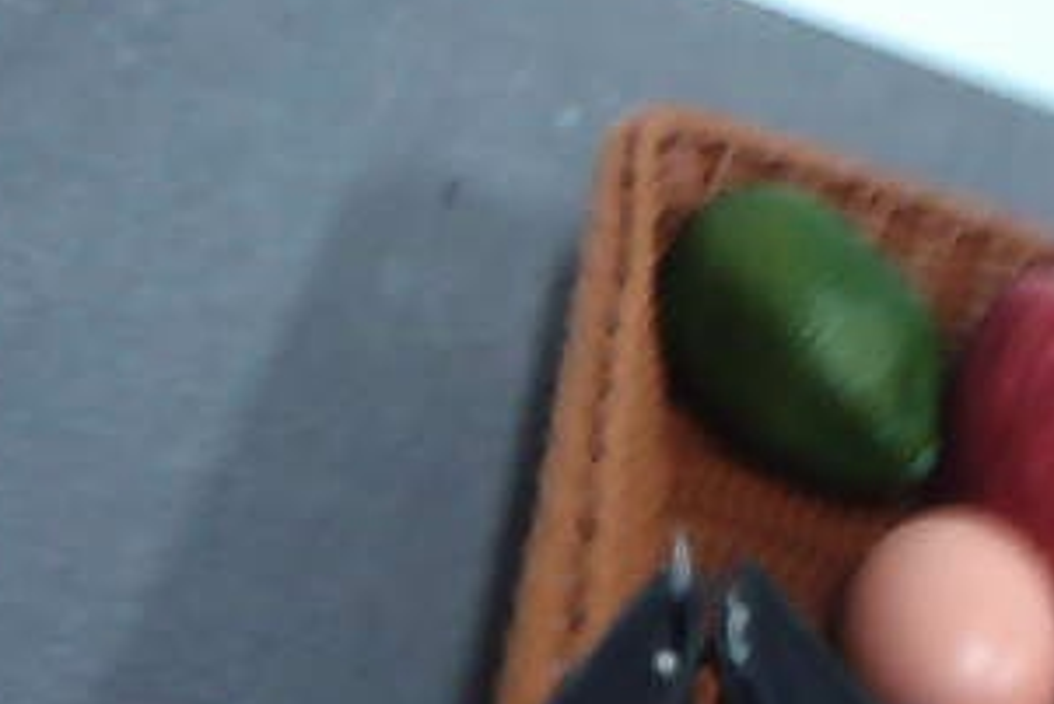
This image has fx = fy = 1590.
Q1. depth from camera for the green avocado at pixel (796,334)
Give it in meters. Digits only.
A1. 0.366

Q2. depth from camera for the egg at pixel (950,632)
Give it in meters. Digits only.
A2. 0.301

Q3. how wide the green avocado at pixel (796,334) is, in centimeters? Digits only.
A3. 8.2

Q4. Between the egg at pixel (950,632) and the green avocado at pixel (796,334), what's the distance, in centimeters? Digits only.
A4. 8.7

